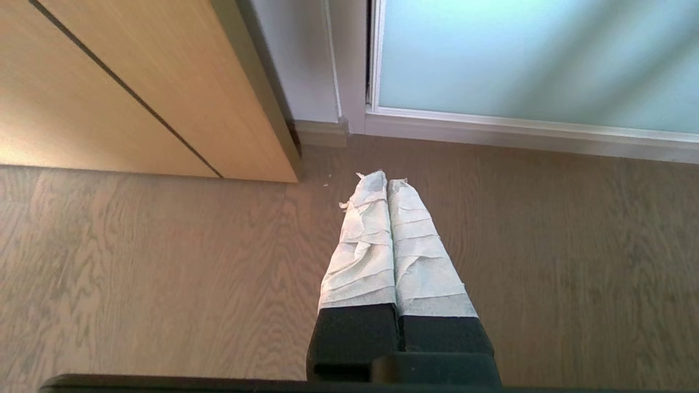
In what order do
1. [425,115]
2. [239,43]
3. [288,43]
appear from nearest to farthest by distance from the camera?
[239,43]
[288,43]
[425,115]

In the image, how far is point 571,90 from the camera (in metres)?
0.565

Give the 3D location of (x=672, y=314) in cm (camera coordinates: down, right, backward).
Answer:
(20.6, 57.8, -62.8)

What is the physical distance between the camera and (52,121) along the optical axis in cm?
50.5

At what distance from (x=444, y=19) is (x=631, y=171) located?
0.541 meters

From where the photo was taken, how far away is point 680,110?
579 mm

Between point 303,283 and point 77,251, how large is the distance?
446 millimetres

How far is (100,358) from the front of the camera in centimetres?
63.2

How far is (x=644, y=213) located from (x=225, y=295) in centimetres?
81.7

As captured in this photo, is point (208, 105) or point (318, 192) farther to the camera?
point (318, 192)

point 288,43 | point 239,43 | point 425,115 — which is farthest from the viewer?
point 425,115

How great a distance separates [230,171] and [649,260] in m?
0.799

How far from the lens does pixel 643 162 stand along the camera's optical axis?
710 millimetres

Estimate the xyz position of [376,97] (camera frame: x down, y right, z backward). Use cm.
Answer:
(-18.4, 4.6, -63.3)

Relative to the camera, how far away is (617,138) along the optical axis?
66.3 cm

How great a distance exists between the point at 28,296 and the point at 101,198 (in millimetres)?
223

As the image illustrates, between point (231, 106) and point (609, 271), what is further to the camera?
point (609, 271)

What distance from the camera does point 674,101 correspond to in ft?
1.840

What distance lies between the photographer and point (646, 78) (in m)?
0.518

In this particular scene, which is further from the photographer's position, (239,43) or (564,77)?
(564,77)

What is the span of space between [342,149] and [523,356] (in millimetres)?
505

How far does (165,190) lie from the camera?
0.702 m

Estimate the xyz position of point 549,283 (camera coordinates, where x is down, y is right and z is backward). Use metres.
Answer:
(0.153, 0.365, -0.646)
